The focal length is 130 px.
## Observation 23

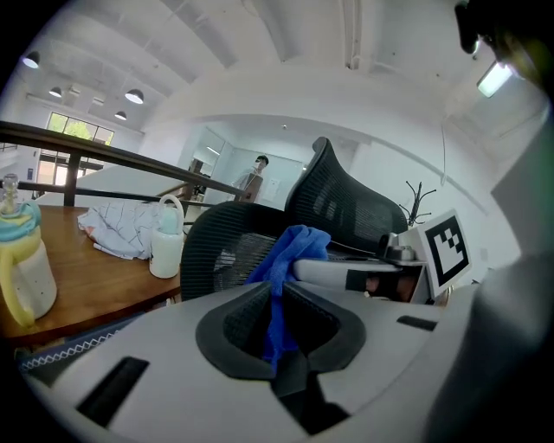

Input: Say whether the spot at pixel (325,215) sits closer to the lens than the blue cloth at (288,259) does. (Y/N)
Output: N
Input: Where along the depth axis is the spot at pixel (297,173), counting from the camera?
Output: It's 346.5 centimetres away.
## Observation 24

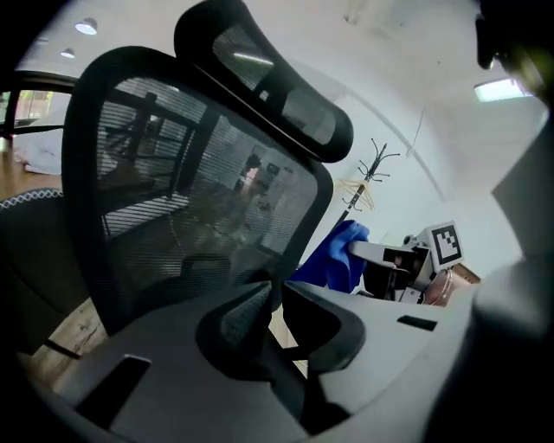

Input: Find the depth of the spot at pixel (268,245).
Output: Somewhere near 31.3 centimetres.
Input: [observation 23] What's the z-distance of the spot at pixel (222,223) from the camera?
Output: That's 14.2 centimetres.
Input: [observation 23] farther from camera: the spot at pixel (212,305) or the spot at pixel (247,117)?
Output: My answer is the spot at pixel (247,117).
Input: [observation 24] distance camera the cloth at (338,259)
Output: About 18.8 centimetres from the camera.
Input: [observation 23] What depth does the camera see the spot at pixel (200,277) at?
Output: Approximately 13.0 centimetres.
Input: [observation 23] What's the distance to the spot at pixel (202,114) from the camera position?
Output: That's 202.6 centimetres.
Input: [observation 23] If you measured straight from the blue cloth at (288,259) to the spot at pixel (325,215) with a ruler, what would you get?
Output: approx 9.8 centimetres
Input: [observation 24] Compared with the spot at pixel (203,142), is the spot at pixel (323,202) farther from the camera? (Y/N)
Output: Y
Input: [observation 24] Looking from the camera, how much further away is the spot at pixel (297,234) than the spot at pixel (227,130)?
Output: 20.5 centimetres behind.
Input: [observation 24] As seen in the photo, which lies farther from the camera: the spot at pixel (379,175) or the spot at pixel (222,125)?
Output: The spot at pixel (379,175) is deeper.
